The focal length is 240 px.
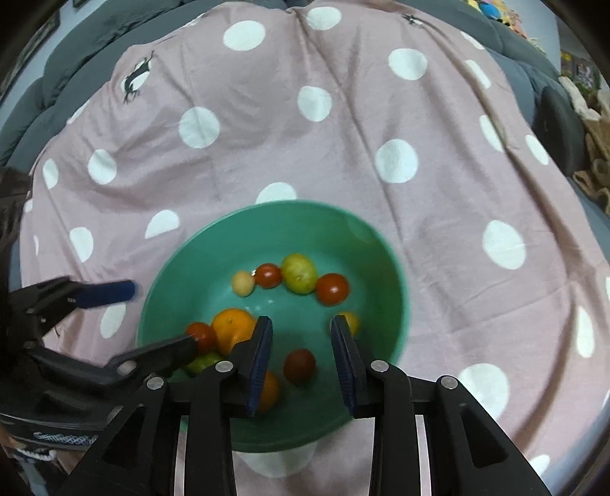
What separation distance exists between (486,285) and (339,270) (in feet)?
0.58

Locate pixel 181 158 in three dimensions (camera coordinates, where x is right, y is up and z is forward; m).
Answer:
(-0.202, 0.169, 0.322)

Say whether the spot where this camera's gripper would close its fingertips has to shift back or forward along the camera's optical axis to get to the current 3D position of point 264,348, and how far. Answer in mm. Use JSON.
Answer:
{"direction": "back", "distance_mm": 33}

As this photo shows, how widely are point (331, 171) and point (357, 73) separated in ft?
0.61

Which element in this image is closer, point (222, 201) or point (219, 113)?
point (219, 113)

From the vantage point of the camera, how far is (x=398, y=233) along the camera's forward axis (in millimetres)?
293

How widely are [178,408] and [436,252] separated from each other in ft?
0.95

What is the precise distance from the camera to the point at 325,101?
13.25 inches

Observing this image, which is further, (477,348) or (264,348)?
(477,348)

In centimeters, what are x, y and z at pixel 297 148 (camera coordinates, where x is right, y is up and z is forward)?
(-1.2, 18.9, 36.3)

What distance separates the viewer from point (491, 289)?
7.95 inches

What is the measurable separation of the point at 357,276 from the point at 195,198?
1.003 ft

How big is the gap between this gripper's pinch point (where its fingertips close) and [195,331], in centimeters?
9.7

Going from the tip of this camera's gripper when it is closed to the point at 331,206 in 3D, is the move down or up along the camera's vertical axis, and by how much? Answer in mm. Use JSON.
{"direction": "up", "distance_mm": 85}

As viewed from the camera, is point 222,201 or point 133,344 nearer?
point 133,344

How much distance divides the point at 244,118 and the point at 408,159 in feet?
0.86

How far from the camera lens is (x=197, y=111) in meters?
0.28

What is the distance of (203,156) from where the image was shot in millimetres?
331

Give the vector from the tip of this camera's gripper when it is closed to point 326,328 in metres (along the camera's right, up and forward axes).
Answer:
(0.020, -0.026, 0.082)

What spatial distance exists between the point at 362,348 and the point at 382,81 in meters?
0.39

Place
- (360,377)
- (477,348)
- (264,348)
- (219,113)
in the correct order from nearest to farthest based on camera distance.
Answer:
(360,377) → (264,348) → (477,348) → (219,113)

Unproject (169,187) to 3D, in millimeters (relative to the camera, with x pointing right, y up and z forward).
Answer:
(-231, 127, 343)

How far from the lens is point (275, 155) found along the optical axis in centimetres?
36.4

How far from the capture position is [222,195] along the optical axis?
0.37m

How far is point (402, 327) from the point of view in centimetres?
12.0

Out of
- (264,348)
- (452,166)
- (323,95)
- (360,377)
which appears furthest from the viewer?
(323,95)

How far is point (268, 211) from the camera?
22.5 cm
